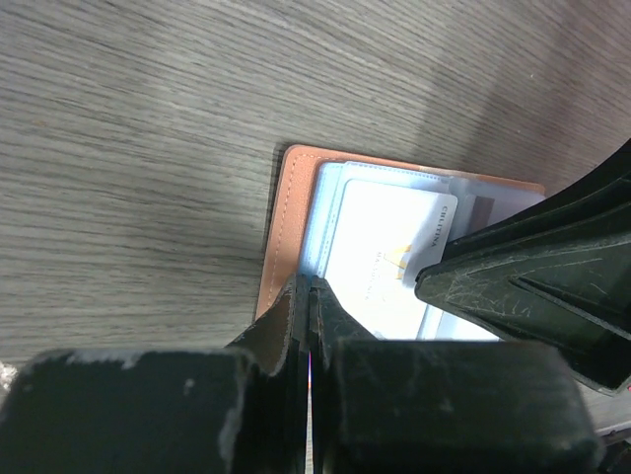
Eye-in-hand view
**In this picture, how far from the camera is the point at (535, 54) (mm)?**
Approximately 181 mm

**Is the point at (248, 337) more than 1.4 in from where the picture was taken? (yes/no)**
Yes

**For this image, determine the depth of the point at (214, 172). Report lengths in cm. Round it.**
Approximately 13 cm

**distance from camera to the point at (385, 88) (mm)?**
Approximately 148 mm

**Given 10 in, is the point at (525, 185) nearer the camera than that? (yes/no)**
Yes

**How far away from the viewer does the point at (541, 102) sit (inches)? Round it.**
Approximately 8 in

